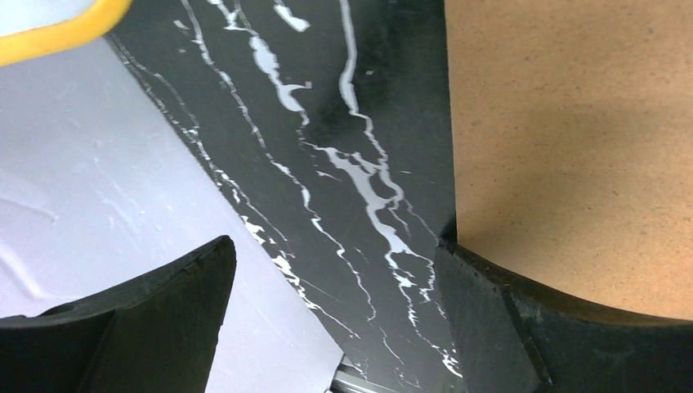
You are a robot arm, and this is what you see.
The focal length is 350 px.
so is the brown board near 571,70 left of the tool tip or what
Nope.

